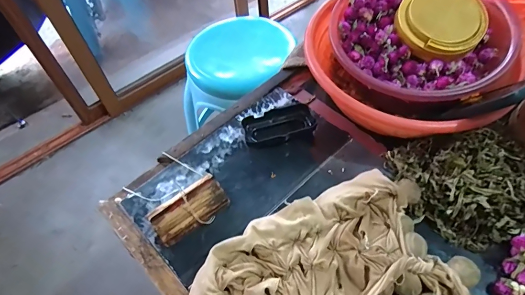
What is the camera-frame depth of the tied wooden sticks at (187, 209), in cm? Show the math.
Opposite edges: (156, 233), (223, 189)
Real size across the line of sight: about 10.3 cm
Apparent size = sqrt((223 - 156)^2 + (233 - 189)^2) = 80 px
Focal length: about 350 px
Distance = focal length * real size / apparent size = 350 * 10.3 / 80 = 45.1 cm
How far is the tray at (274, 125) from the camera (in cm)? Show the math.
Opposite edges: (244, 135), (315, 118)
Real size across the line of sight: about 11.2 cm
Apparent size = sqrt((315 - 244)^2 + (135 - 118)^2) = 73 px
Distance = focal length * real size / apparent size = 350 * 11.2 / 73 = 53.7 cm
